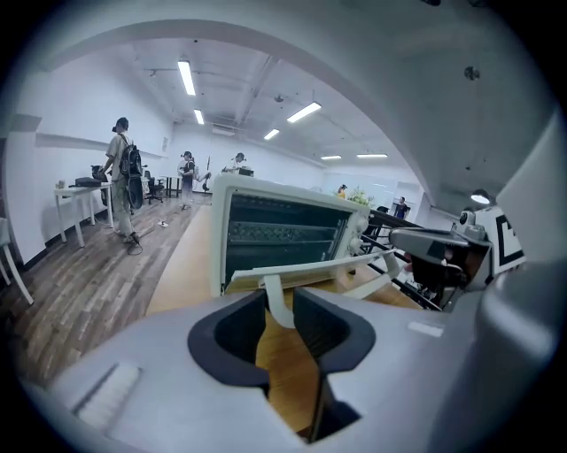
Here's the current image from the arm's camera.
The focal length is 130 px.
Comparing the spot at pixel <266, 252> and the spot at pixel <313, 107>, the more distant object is the spot at pixel <313, 107>.
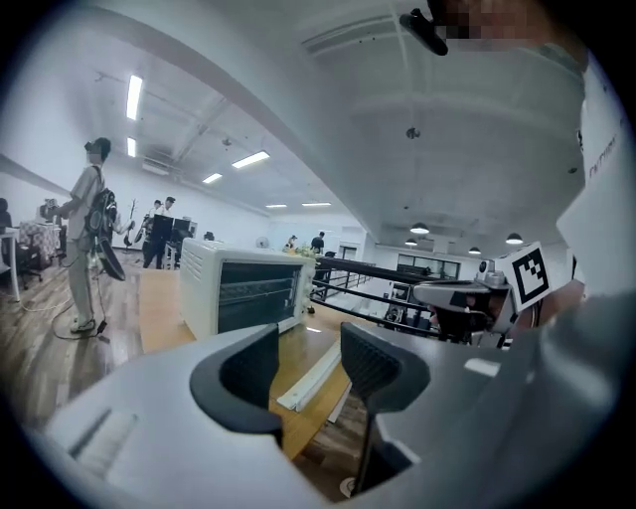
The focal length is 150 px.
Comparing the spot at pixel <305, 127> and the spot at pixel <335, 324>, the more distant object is the spot at pixel <305, 127>.
